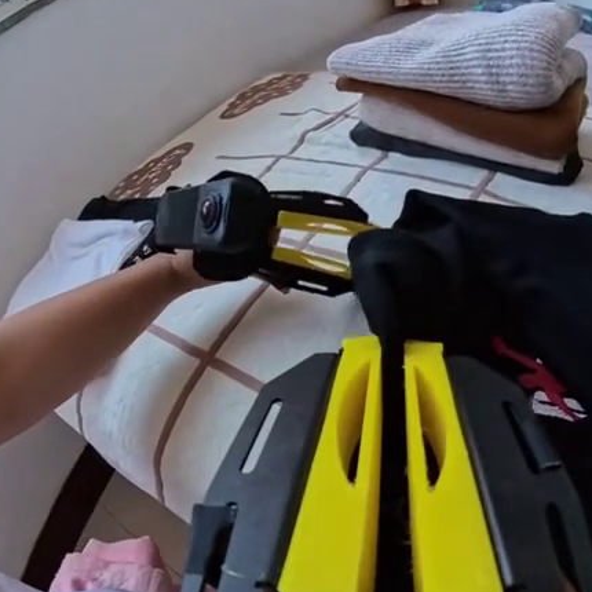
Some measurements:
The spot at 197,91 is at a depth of 1094 mm.
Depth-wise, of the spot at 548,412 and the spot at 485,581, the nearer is the spot at 485,581.
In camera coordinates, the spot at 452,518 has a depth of 59 mm.
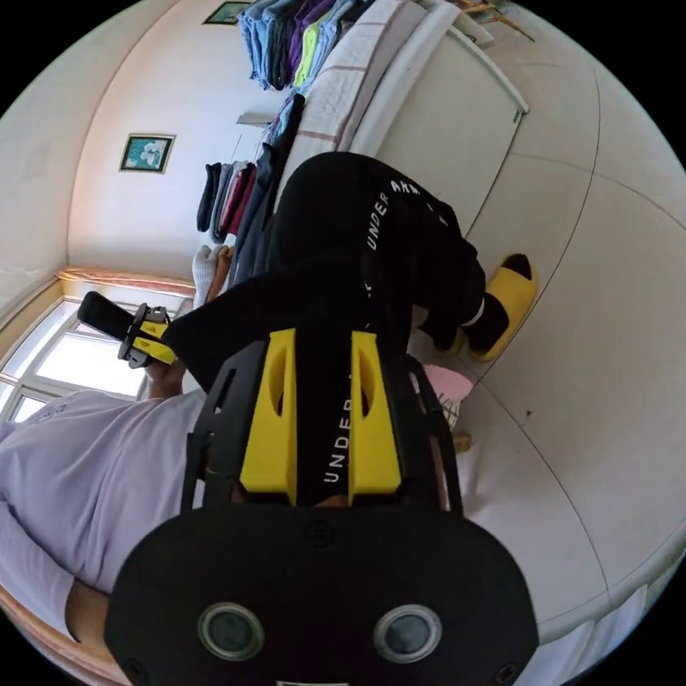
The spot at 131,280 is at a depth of 1810 mm.
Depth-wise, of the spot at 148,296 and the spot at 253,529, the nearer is the spot at 253,529.
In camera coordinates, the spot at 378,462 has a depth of 63 mm.
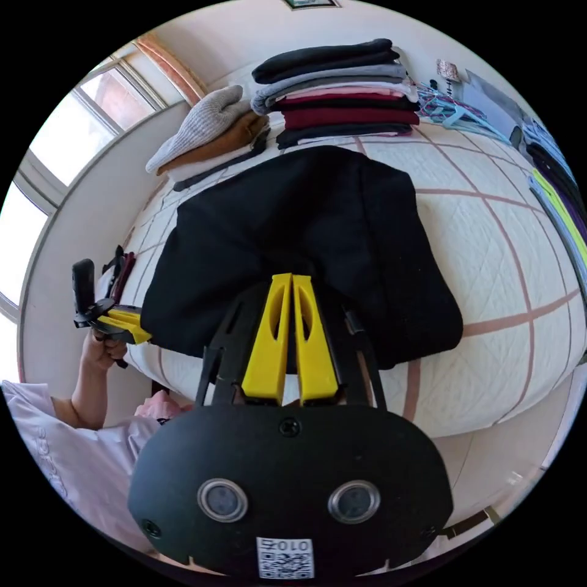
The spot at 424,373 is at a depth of 130 mm.
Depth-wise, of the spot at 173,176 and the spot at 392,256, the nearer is the spot at 392,256.
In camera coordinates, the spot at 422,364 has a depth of 132 mm.
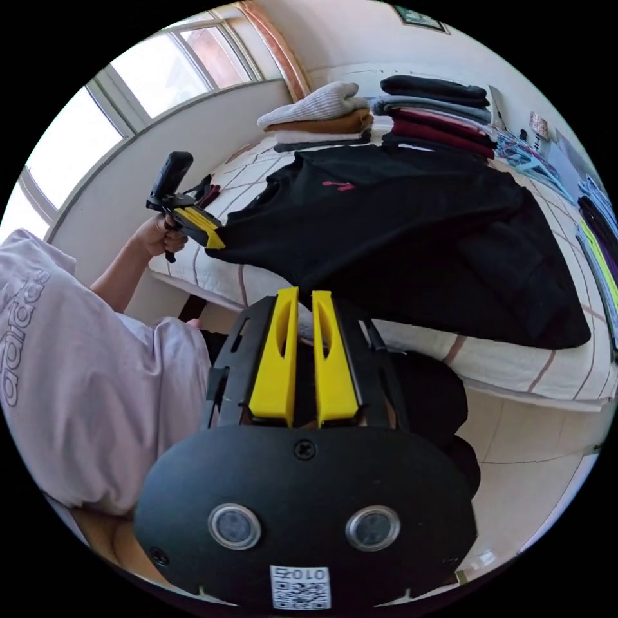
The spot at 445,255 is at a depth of 194 mm.
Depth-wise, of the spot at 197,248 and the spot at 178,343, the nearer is the spot at 178,343.
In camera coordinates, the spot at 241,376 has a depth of 70 mm.
